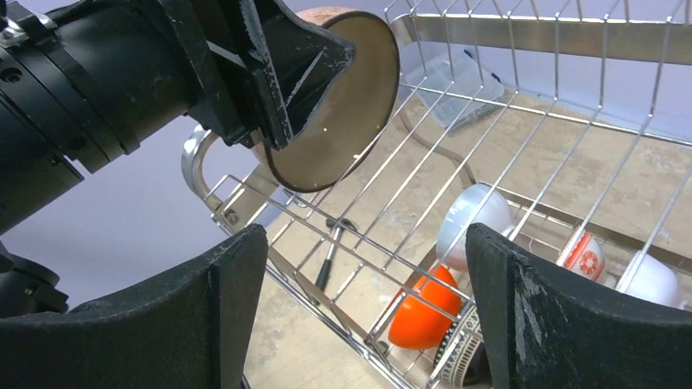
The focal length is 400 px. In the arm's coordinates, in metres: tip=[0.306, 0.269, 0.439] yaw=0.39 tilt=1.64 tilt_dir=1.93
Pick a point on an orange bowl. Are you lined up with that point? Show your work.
Orange bowl: at (421, 325)
Spot straight below the gripper: below the image
Gap right in the image ≈ -0.080 m
Gap up in the image ≈ 0.110 m
Image right, in the arm's axes = (cos(yaw), sin(yaw)) = (cos(0.39), sin(0.39)) = (0.925, 0.380)
Image up, in the arm's axes = (-sin(yaw), cos(yaw)) = (-0.380, 0.925)
Move = gap right × image right + gap up × image up = -0.080 × (0.925, 0.380) + 0.110 × (-0.380, 0.925) = (-0.116, 0.071) m
New position = tip + move = (0.306, 0.269) + (-0.116, 0.071) = (0.190, 0.340) m
Distance to move = √((-0.116)² + 0.071²) = 0.136 m
Lined up (within 0.02 m)? 0.136 ≥ 0.02, so no
